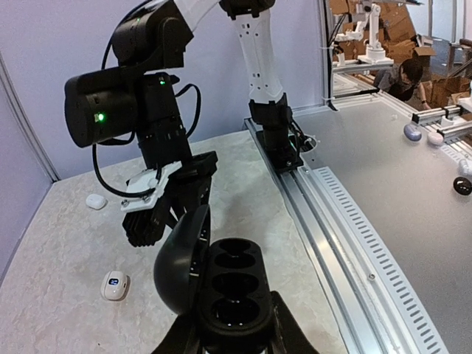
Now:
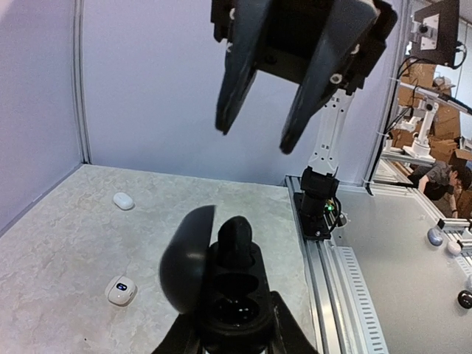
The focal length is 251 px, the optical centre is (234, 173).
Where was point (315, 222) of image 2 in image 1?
[283, 153]
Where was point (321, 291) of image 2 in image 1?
[308, 220]
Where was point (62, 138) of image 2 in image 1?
[23, 168]
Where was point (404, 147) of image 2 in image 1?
[359, 57]
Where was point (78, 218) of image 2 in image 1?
[61, 235]
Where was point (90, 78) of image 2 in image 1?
[27, 101]
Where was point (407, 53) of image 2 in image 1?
out of view
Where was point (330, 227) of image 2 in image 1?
[298, 153]
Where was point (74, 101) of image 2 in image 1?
[21, 129]
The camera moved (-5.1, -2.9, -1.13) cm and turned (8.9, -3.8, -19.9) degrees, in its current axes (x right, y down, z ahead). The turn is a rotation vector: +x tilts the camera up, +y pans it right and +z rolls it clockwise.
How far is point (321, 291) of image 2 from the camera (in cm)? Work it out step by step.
In image 1: (308, 220)
Lens distortion: too large to triangulate
Depth ≈ 41.5 cm
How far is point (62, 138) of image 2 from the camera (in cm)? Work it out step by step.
In image 1: (23, 168)
Lens distortion: too large to triangulate
Depth ≈ 69.7 cm
